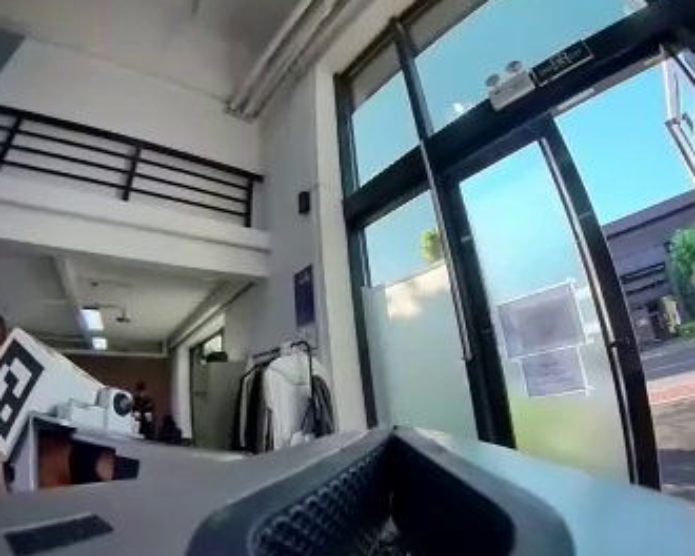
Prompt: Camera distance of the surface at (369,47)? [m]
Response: 2.79m

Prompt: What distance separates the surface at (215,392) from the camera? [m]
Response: 2.91m

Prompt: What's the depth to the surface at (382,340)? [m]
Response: 2.28m

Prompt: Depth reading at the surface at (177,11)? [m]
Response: 2.57m

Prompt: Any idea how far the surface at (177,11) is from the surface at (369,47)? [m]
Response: 2.06m

